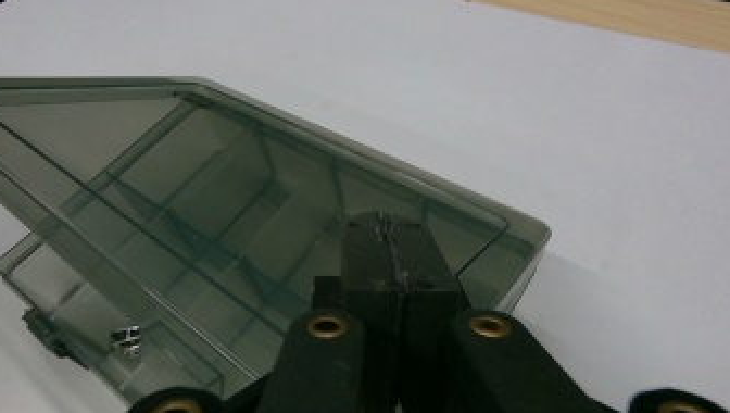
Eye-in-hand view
Tell me if the surface at <539, 85> is farther away than the surface at <27, 264>. Write 1 for yes and 0 for no. Answer: 1
depth from camera for the surface at <537, 151>
Reply in plain English. Answer: 26.1 cm or so.
what is distance of the surface at <5, 40> to the camera
Reply in plain English. Answer: Depth: 40.1 cm.
Can you tell if the surface at <557, 161> is more than 20 cm away from the camera? Write 1 for yes and 0 for no. Answer: 1
